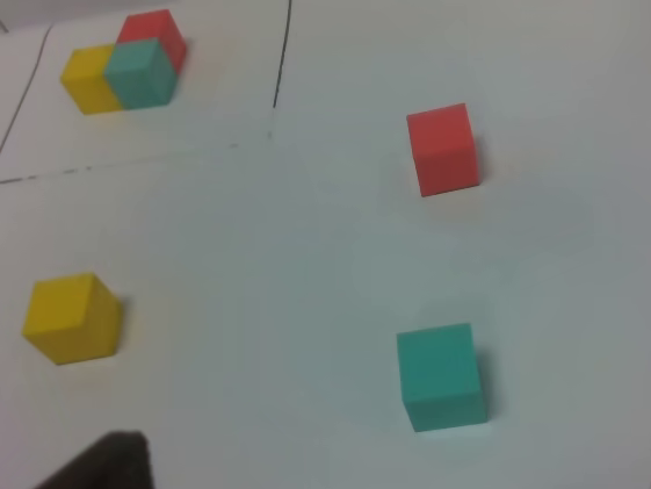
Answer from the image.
**Question:** In the camera image, is it false that the yellow cube at (73, 319) isn't on the teal cube at (439, 374)'s right?
**Answer:** No.

**Question:** A guess about which side of the yellow cube at (73, 319) the teal cube at (439, 374) is on turned out correct. Which side was guessed, left or right?
**Answer:** Right.

